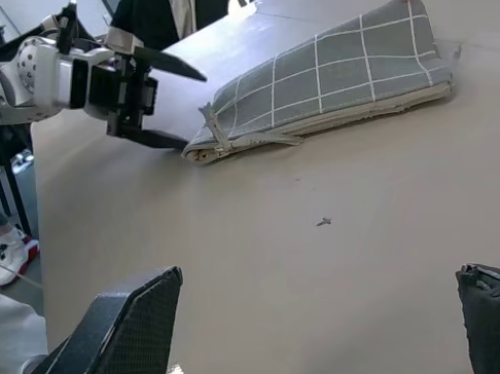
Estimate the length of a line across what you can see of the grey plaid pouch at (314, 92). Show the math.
Actual span ≈ 20.0 cm
Edges: (185, 148), (433, 41)
Span in the image = √((433 - 185)² + (148 - 41)²) = 270 px
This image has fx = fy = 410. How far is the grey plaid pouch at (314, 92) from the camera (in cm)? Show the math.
Depth = focal length · actual span / span in the image = 410 · 20.0 / 270 = 30.4 cm
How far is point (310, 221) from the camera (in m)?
0.228
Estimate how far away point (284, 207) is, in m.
0.247
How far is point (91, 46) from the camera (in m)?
0.358
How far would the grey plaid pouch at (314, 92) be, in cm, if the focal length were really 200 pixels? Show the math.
Depth = focal length · actual span / span in the image = 200 · 20.0 / 270 = 14.8 cm
